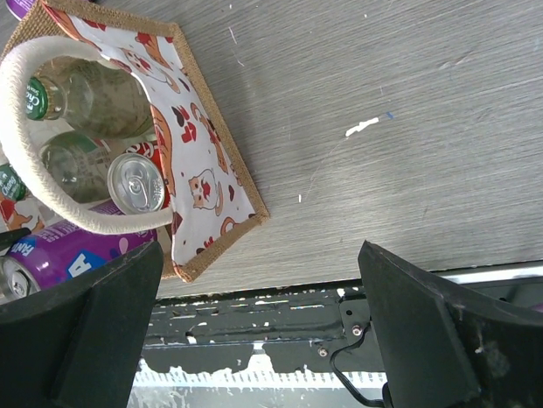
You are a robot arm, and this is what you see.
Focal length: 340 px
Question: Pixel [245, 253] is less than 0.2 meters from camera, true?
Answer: No.

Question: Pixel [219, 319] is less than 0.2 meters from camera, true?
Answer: No.

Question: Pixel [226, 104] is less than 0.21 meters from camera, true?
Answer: No.

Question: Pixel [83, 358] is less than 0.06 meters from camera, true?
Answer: No.

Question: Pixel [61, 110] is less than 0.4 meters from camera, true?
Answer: Yes.

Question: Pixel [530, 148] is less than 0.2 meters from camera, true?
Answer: No.

